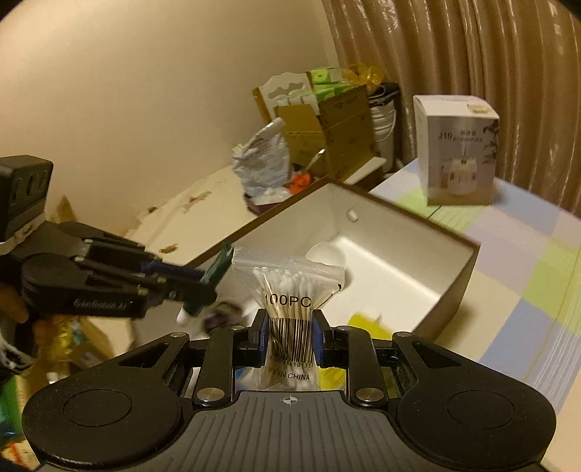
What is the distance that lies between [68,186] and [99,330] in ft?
2.945

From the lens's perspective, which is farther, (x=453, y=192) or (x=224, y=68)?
(x=224, y=68)

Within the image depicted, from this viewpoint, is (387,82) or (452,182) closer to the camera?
(452,182)

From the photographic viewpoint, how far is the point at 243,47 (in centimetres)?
126.1

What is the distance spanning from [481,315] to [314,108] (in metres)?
0.979

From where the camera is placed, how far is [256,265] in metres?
0.140

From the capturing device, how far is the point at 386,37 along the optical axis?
109.8cm

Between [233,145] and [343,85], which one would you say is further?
[233,145]

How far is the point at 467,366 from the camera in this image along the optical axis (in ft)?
0.200

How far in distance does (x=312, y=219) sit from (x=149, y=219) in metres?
1.333

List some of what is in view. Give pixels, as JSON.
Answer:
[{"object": "clear cotton-swab bag", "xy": [289, 312]}]

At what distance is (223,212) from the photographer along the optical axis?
125.7 cm

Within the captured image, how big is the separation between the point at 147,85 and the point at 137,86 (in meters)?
0.054

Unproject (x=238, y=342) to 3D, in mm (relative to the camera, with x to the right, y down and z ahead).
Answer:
(-17, 32, 91)

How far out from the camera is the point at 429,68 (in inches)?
40.06

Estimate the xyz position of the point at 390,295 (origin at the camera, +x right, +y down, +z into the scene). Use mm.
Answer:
(142, 61, 356)

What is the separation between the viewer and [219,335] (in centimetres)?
8.7

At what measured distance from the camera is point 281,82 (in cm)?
125.3
